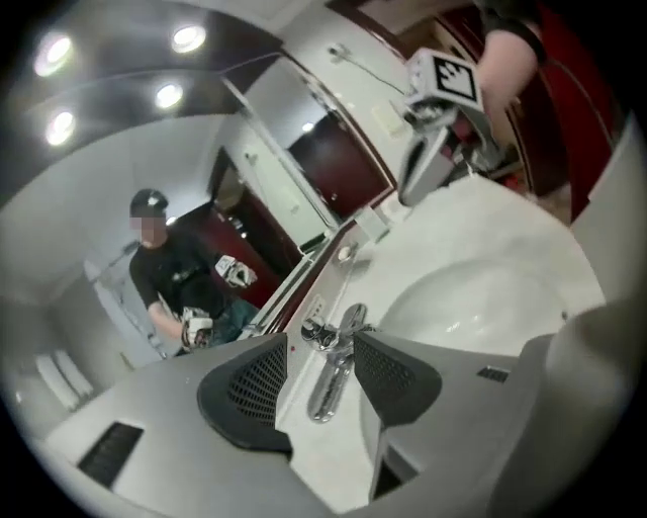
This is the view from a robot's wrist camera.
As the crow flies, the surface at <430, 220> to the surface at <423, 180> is 42.0 centimeters.
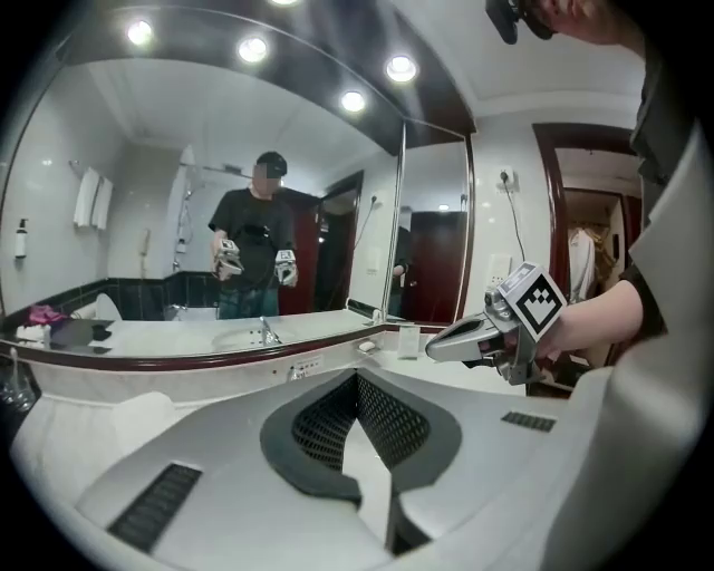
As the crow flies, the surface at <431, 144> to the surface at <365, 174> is 57.6 centimeters.
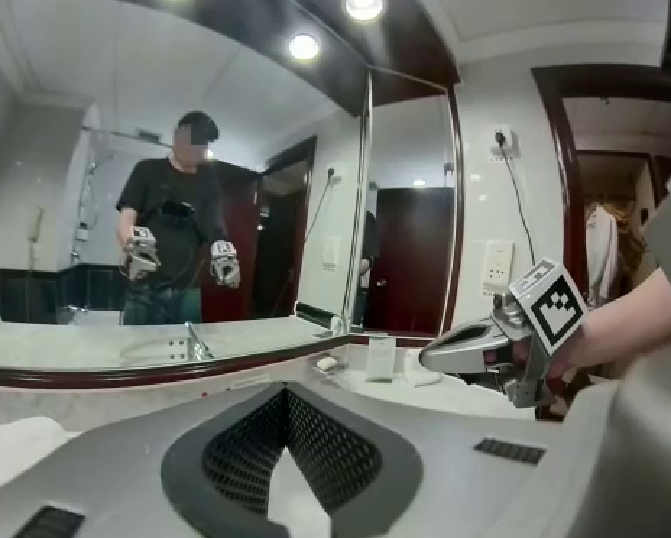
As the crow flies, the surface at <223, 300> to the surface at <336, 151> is 141.4 centimeters.
